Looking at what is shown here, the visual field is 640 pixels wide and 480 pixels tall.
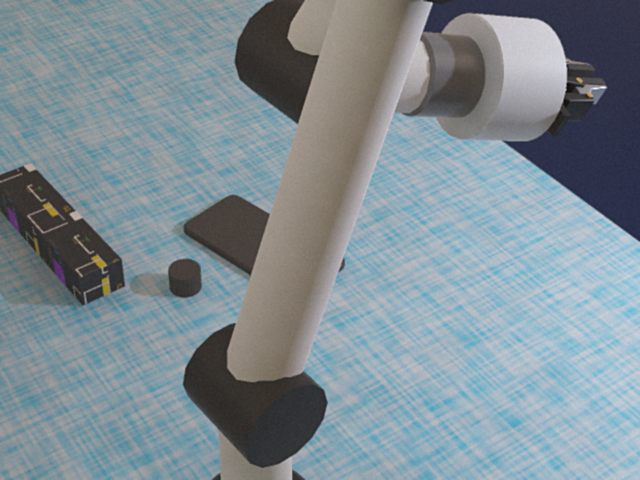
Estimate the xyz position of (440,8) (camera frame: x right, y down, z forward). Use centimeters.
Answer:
(31.9, -61.3, 301.4)

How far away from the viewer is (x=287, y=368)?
70.5cm

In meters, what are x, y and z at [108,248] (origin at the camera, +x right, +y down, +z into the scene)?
(-0.191, 0.008, 1.027)

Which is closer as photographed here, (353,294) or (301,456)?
(301,456)

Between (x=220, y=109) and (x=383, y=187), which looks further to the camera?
(x=220, y=109)

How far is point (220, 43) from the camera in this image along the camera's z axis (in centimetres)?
137.5

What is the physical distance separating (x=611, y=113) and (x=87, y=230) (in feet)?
6.08

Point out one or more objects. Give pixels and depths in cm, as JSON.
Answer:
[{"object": "cap", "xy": [185, 278], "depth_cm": 101.7}]

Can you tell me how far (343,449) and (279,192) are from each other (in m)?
0.30

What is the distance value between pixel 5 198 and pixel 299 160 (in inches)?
20.61

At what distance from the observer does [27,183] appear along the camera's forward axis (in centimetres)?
109.8

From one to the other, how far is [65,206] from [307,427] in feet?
1.43

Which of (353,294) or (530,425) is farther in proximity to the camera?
(353,294)

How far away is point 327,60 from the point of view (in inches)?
24.57

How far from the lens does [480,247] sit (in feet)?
3.58

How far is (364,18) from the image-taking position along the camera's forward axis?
1.980ft

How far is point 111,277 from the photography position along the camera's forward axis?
3.351 feet

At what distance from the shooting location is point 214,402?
71.9cm
